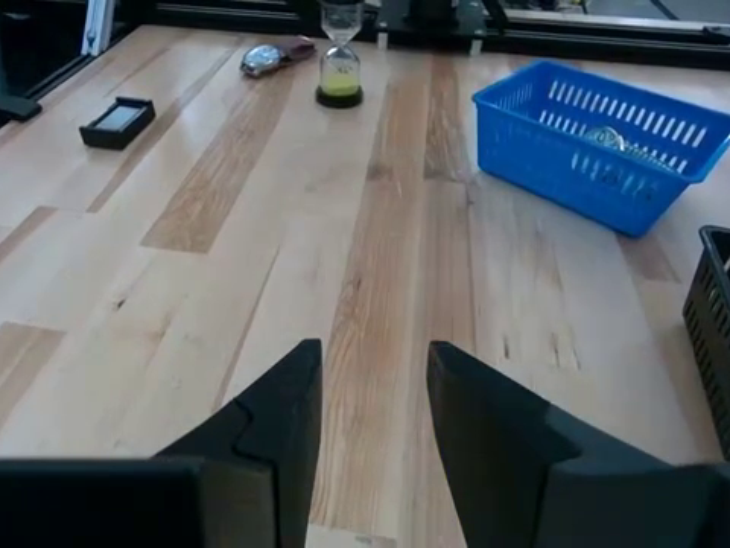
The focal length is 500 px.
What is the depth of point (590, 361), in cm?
25.7
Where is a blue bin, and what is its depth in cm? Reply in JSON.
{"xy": [552, 101], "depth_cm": 41.2}
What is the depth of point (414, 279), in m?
0.30
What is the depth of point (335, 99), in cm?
46.0
